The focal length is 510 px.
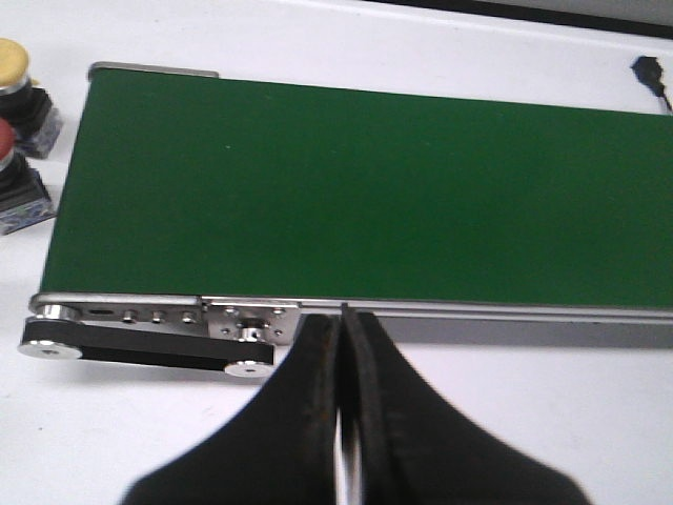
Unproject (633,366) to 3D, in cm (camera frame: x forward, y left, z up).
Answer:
(35.5, -20.2, -9.4)

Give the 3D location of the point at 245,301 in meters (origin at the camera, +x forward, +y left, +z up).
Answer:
(0.265, 0.047, -0.037)

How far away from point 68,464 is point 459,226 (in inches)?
9.94

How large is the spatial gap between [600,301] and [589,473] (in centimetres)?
11.0

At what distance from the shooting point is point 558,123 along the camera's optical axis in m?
0.359

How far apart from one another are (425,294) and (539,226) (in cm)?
9.0

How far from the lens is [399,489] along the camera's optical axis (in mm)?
61

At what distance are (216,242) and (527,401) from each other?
0.723 ft

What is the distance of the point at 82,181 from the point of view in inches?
11.12

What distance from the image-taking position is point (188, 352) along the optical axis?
263 millimetres

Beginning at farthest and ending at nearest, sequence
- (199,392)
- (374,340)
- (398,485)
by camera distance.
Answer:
(199,392)
(374,340)
(398,485)

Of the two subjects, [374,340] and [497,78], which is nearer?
[374,340]

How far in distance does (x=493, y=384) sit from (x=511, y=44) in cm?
32.8

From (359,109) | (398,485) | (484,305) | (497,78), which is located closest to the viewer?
(398,485)

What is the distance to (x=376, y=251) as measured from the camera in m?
0.289

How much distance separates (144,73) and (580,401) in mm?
349

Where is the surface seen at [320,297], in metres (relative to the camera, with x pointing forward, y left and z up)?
(0.272, 0.009, -0.036)

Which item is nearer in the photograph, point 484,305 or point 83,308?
point 83,308

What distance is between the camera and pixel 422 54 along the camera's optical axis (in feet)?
1.551

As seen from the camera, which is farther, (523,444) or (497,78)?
(497,78)

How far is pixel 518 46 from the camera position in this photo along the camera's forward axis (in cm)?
49.8

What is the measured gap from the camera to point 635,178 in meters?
0.345

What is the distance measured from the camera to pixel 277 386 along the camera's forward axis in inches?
3.30
